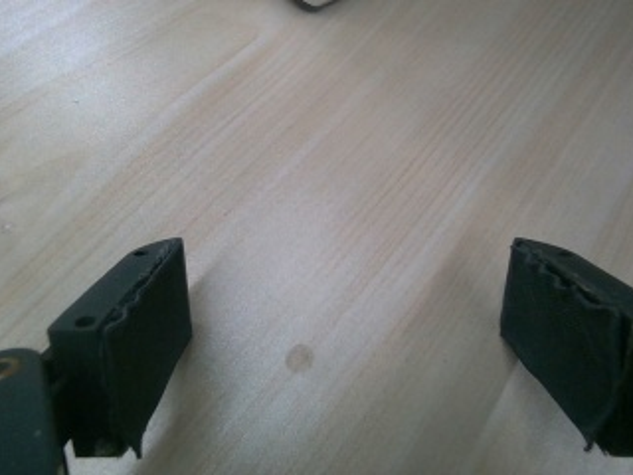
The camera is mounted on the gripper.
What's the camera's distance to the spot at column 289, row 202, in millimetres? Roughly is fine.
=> ~119 millimetres
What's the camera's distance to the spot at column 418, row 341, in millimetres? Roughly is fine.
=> ~103 millimetres
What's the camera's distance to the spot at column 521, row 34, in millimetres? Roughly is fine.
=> ~155 millimetres
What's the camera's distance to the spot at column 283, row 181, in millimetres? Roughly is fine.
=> ~122 millimetres
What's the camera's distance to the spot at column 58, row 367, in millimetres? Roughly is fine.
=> ~61 millimetres
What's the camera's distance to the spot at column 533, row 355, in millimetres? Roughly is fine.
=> ~82 millimetres
